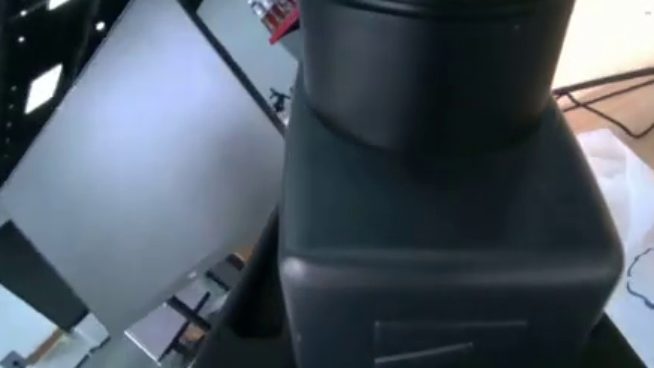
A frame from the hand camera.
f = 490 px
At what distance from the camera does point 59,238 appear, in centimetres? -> 77.1 cm
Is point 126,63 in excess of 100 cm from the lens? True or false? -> False
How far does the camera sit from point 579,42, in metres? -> 0.431 m
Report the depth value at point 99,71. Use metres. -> 0.620 m
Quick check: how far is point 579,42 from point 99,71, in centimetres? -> 53.7 cm
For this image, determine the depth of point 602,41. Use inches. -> 16.5 in
